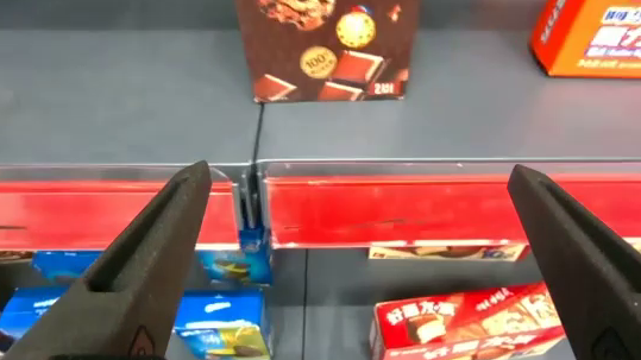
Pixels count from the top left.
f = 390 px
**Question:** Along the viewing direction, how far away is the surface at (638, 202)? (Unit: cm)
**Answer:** Estimated at 20.4 centimetres.

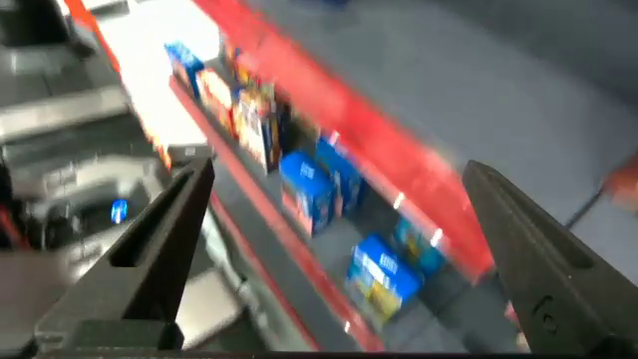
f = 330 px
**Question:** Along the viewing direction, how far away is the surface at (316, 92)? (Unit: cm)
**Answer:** Estimated at 27.0 centimetres.

